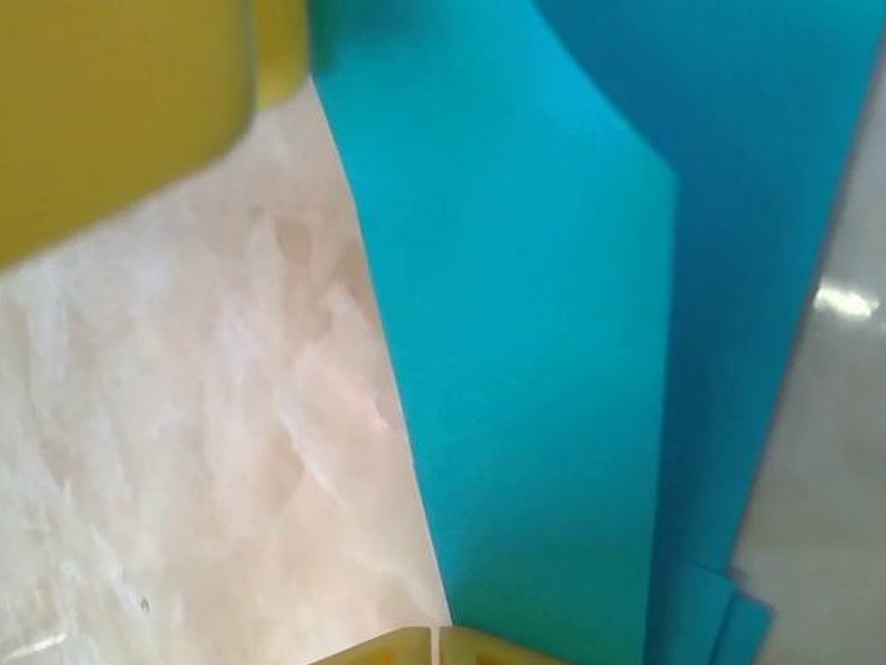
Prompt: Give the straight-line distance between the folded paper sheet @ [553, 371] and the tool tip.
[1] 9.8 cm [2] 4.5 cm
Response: [2]

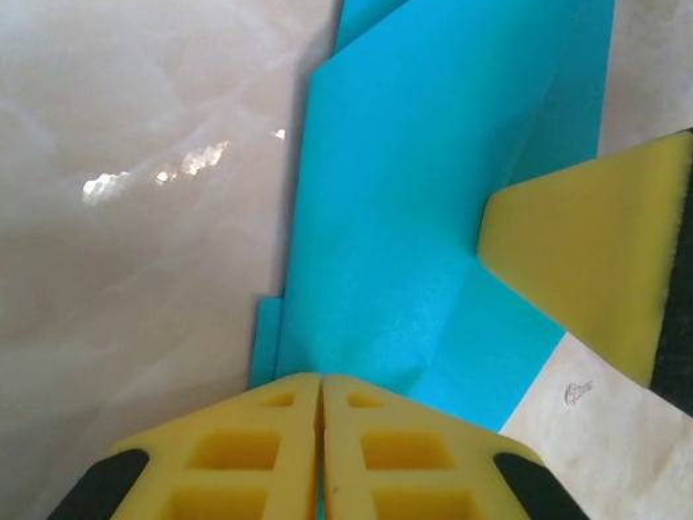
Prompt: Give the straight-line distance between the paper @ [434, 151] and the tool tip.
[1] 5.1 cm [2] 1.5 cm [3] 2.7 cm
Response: [1]

